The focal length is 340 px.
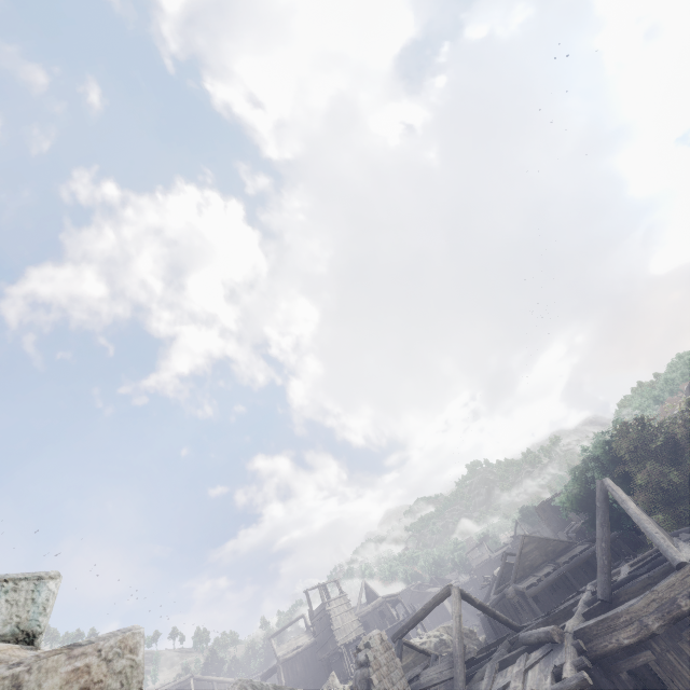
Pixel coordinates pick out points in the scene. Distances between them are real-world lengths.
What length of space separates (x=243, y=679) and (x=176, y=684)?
57297 mm

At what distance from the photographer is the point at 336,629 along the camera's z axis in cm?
3478

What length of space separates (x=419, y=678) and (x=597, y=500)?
11129 millimetres

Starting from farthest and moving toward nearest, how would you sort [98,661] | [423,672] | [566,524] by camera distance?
[566,524] → [423,672] → [98,661]

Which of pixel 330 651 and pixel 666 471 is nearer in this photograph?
pixel 666 471

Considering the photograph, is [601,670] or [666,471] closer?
[601,670]

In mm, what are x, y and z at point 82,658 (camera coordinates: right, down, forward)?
(-1154, 1377, 1517)

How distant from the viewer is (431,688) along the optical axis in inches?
573

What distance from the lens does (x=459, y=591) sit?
58.4 ft

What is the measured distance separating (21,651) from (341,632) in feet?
140

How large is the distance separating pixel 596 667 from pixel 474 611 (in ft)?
255

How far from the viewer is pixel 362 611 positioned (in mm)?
44094

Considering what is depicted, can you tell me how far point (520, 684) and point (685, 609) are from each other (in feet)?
17.7

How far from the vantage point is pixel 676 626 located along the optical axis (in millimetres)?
10273

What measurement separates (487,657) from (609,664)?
9.49m

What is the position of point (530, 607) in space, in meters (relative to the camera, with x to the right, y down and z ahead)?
(17.92, 25.30, 33.25)

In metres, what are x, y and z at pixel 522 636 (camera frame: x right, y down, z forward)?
(7.43, 12.21, 14.45)

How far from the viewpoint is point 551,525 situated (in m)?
72.1

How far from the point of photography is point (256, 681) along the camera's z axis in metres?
0.97

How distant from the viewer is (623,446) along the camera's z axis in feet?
79.6

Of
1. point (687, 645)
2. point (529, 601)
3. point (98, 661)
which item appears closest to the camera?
point (98, 661)

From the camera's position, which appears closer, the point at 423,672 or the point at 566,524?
the point at 423,672

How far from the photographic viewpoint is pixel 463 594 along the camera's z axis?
17953mm
